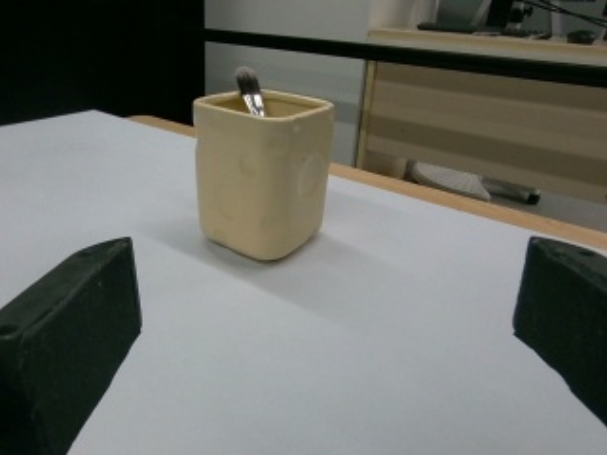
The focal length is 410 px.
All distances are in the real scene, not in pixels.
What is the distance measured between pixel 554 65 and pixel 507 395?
946mm

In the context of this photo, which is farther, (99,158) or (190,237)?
(99,158)

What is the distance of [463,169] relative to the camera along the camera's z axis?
4.733ft

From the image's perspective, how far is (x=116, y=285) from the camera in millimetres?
72

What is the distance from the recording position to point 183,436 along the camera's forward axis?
17.8cm

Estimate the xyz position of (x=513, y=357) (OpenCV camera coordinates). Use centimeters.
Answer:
(11.8, 7.3, 23.6)

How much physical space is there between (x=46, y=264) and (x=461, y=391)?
0.28 meters

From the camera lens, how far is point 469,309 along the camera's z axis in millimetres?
272

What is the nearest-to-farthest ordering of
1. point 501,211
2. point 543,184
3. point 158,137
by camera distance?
point 501,211, point 158,137, point 543,184

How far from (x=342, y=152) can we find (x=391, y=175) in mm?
446

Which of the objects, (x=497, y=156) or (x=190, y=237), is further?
(x=497, y=156)

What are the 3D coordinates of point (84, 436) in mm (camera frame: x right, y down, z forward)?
(-94, 90, 174)

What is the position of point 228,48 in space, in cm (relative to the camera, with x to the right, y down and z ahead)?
(-32.1, -76.8, 175.0)

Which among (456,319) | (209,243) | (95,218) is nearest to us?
(456,319)

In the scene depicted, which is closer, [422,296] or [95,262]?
[95,262]

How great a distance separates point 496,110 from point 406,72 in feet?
1.03

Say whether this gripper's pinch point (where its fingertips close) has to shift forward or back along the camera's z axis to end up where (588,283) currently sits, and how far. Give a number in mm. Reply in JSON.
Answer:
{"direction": "back", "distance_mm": 44}

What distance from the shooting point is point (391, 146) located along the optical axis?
1.56m

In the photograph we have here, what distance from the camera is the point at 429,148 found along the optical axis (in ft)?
4.86

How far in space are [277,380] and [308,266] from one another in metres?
0.11

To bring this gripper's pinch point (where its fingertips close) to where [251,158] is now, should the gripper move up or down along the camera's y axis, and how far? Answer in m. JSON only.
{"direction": "up", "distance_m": 0.051}

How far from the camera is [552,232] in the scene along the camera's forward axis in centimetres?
42.1

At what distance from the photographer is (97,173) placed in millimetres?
442

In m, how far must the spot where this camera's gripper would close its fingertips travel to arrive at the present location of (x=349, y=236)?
0.24

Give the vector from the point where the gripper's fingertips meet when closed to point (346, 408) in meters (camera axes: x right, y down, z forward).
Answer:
(0.015, 0.080, 0.084)

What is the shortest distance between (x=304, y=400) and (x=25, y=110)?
1.44 meters

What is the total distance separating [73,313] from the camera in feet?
0.19
